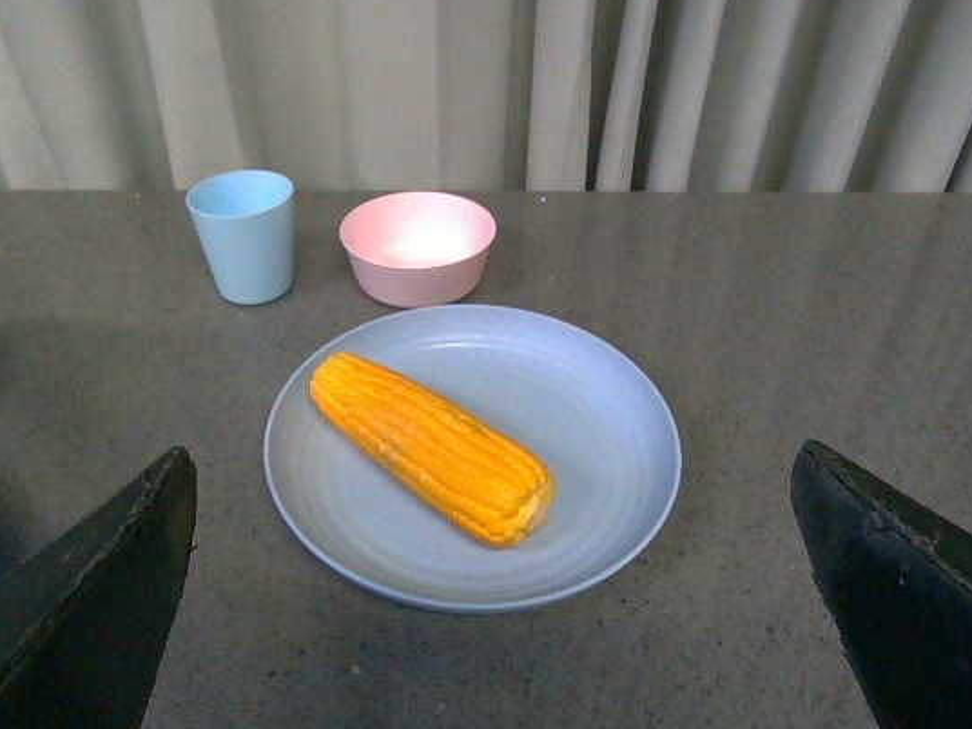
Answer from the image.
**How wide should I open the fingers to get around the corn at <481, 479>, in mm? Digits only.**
49

